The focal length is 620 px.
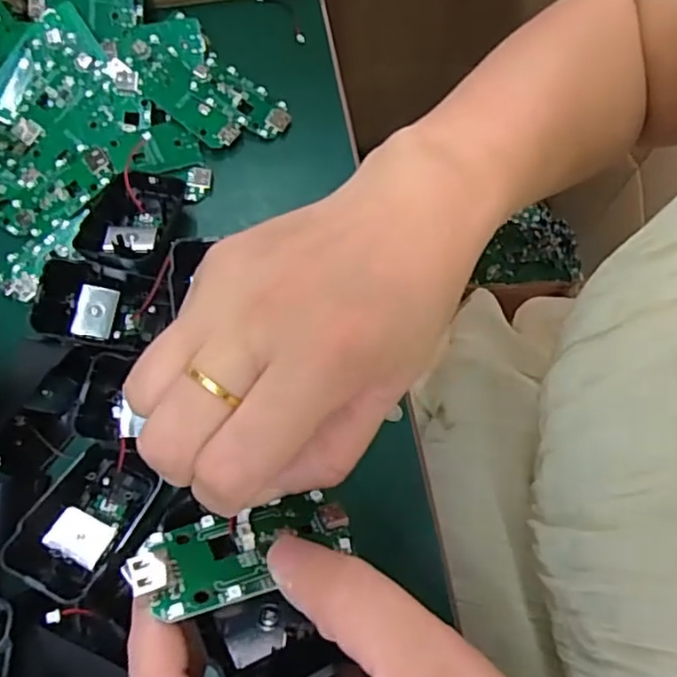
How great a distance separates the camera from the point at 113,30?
0.393m

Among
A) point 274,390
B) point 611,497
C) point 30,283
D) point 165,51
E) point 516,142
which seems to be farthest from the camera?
point 165,51

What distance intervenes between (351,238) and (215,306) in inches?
1.77

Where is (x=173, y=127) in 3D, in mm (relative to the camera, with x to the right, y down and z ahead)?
(-102, -130, 384)

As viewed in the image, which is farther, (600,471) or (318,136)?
(318,136)

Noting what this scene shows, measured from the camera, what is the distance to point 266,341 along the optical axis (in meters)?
0.159

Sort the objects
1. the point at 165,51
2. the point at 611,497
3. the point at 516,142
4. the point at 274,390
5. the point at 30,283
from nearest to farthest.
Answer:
the point at 274,390, the point at 611,497, the point at 516,142, the point at 30,283, the point at 165,51

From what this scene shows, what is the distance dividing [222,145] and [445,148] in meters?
0.219

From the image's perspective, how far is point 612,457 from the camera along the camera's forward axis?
0.187 metres

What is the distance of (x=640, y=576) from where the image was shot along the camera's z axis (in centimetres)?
16.9

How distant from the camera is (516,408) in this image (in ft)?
1.083

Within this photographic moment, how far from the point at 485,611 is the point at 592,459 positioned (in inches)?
6.00

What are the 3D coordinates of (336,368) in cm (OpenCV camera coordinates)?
(-0.1, 0.8, 16.0)

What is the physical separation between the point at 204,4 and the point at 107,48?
0.274 feet

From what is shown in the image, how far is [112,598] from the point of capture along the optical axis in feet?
0.866

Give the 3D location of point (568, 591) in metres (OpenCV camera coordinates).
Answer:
(0.074, 0.081, 0.199)

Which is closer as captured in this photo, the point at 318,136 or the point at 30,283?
the point at 30,283

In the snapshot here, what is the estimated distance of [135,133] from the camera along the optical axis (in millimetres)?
376

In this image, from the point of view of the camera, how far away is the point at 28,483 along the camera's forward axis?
31.3 cm

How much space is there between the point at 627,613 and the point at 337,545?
0.272ft

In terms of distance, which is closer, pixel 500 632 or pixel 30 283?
pixel 500 632

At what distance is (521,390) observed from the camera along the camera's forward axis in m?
0.332
